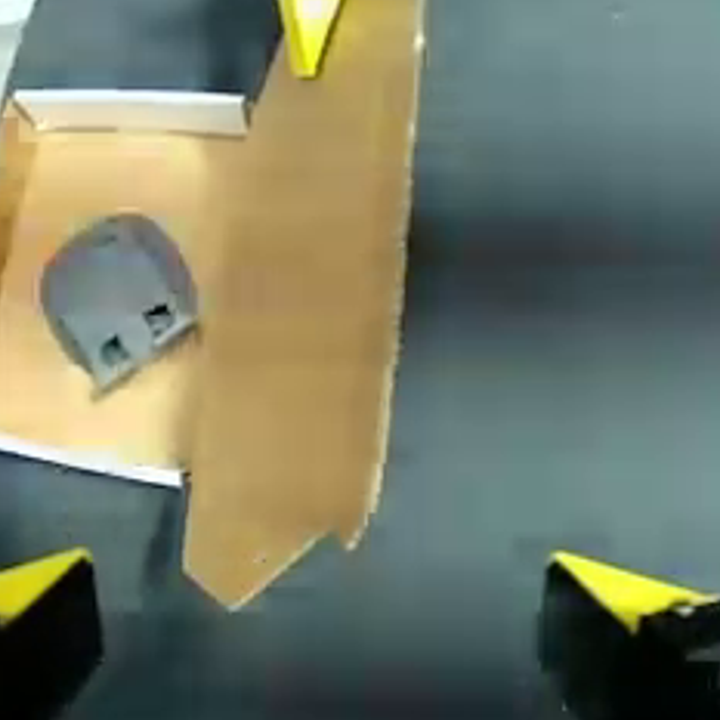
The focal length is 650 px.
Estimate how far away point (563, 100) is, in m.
0.36
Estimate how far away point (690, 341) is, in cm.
33.3
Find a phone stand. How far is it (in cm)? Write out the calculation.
Position in the image: (122, 292)
Edge pixels: (56, 339), (181, 253)
Apparent size = √((181 − 56)² + (339 − 253)²) = 152 px
True size ≈ 8.4 cm
Distance = focal length × true size ÷ apparent size = 650 × 8.4 ÷ 152 = 35.9 cm
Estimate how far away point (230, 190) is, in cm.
35.6
